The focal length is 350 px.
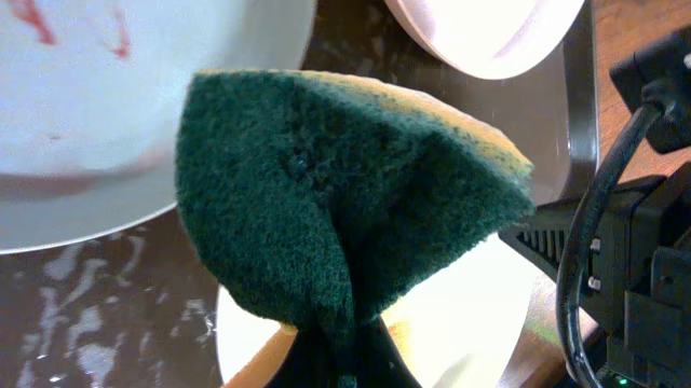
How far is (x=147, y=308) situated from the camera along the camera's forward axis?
0.469 feet

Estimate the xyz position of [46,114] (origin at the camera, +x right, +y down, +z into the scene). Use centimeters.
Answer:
(-9.8, -2.6, 11.3)

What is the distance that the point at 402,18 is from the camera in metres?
0.171

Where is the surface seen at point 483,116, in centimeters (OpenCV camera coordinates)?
(8.7, -4.9, 22.1)

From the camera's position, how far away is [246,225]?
71 millimetres

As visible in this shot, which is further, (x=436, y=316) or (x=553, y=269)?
(x=436, y=316)

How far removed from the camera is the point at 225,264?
0.073 m

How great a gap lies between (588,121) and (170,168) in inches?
12.17

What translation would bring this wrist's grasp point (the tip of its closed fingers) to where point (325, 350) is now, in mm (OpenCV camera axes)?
(-3, -4, -29)

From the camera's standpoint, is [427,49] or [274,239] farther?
[427,49]

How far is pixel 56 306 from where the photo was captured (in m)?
0.127

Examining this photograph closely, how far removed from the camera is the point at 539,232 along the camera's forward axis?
0.199 metres

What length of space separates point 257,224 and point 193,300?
0.102 metres

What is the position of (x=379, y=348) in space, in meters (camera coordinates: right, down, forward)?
(0.006, 0.029, 0.067)

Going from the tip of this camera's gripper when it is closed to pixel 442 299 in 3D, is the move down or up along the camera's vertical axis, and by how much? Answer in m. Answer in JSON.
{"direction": "down", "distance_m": 0.035}

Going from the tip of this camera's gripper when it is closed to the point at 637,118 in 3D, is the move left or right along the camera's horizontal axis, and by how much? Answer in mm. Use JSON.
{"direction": "right", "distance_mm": 107}

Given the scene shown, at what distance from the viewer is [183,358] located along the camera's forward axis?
0.154m

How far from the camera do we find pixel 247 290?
75 mm

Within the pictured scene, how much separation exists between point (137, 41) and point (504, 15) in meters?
0.197

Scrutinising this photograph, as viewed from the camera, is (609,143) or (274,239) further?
(609,143)

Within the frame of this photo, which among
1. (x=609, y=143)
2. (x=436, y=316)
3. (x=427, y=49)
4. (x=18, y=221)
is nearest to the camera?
(x=18, y=221)

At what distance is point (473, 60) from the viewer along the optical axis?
0.194 metres

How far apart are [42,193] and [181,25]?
0.247ft

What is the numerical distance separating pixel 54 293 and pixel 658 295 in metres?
0.219

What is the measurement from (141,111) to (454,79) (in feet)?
0.533

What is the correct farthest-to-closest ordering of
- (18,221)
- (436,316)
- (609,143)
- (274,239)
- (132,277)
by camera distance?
(609,143) → (436,316) → (132,277) → (18,221) → (274,239)

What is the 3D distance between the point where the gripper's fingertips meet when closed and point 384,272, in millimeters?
27
